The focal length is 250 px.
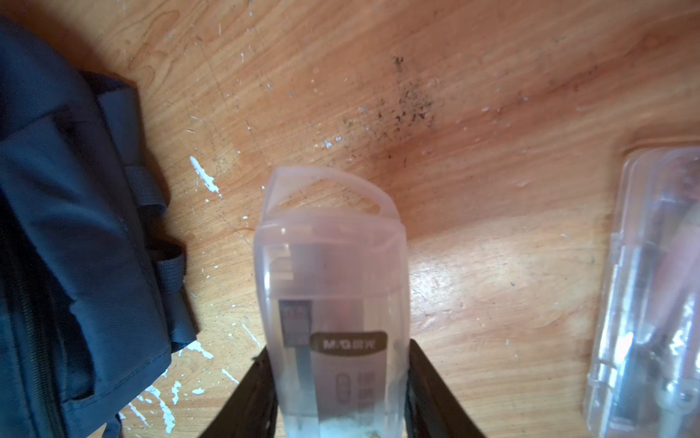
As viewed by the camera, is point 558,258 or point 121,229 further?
point 121,229

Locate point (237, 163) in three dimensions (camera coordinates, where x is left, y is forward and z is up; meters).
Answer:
(0.067, 0.157, 0.029)

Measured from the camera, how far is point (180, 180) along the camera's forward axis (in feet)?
0.567

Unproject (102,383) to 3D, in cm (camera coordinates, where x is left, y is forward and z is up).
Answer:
(14.8, 15.1, -10.0)

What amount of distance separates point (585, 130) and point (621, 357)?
104 mm

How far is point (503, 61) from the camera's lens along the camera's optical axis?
10.8 cm

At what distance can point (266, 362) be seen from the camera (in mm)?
74

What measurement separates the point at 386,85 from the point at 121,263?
0.628ft

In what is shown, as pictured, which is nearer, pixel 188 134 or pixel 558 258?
pixel 558 258

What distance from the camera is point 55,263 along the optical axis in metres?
0.134

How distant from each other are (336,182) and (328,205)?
0.046ft

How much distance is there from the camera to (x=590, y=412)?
0.430 feet

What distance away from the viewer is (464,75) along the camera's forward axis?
113mm

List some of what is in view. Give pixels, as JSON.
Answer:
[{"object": "small clear plastic case", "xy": [329, 265]}]

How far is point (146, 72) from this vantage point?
0.524ft

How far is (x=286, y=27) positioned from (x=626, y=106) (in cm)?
15.8

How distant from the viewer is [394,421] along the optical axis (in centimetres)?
7.2
